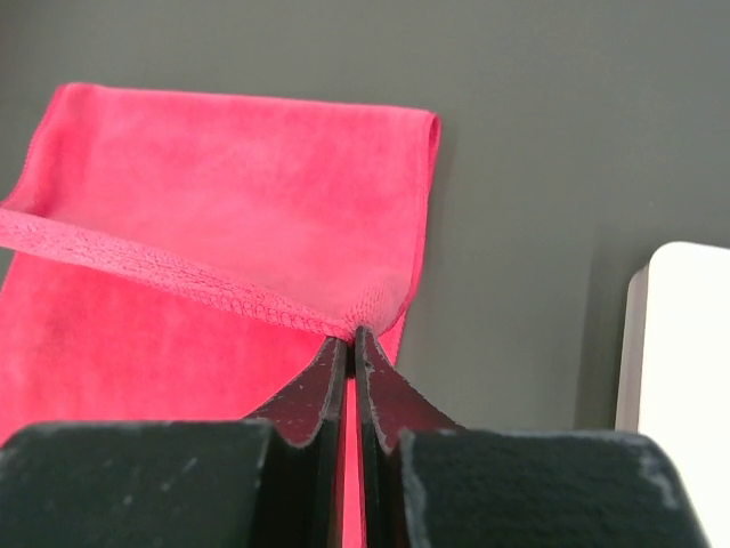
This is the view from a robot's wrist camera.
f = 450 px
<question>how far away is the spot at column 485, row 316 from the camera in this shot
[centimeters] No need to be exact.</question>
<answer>28</answer>
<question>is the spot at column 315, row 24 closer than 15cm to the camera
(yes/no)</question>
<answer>no</answer>
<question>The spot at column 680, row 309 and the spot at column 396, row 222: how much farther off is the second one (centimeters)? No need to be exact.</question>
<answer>7</answer>
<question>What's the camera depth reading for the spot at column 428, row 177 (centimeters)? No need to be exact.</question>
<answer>30</answer>
